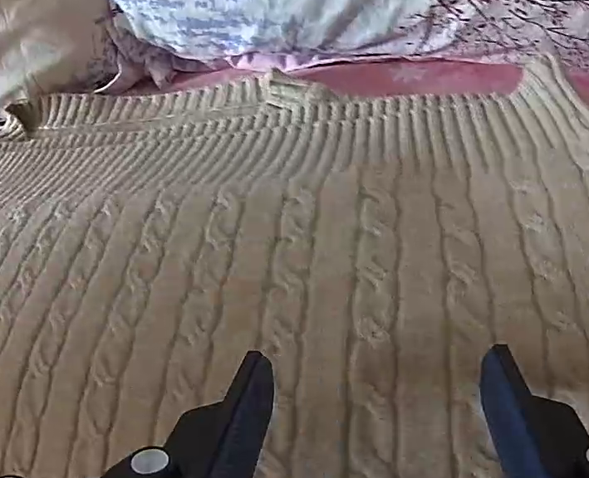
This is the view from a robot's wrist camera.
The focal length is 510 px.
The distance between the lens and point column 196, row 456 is 8.0 cm.
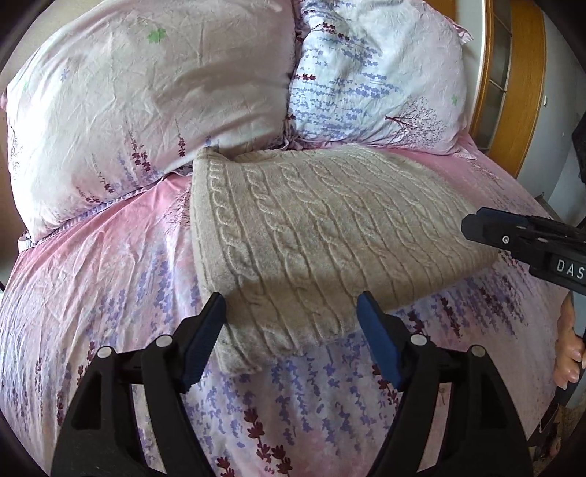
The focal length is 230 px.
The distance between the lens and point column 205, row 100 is 21.2 cm.
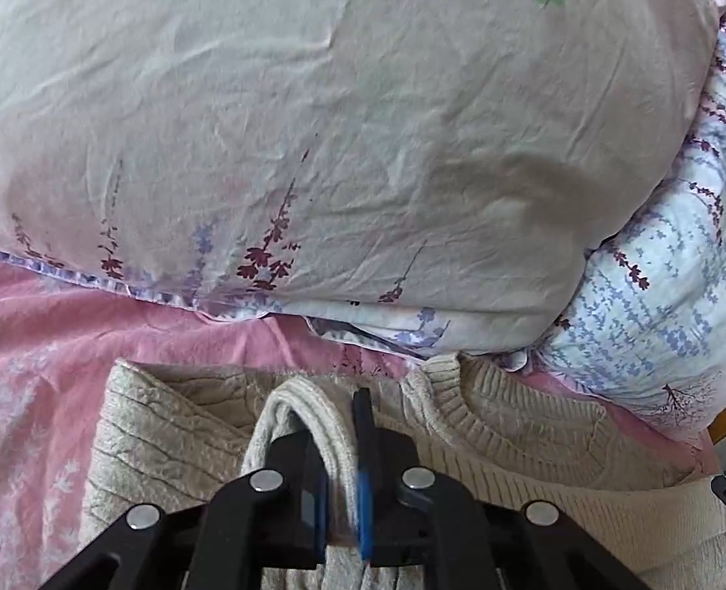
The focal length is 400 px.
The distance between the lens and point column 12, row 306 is 13.3 cm.
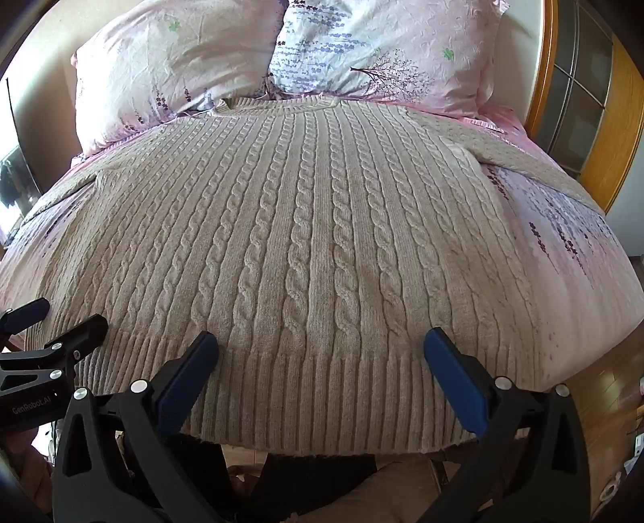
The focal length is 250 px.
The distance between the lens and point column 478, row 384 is 6.4 cm.
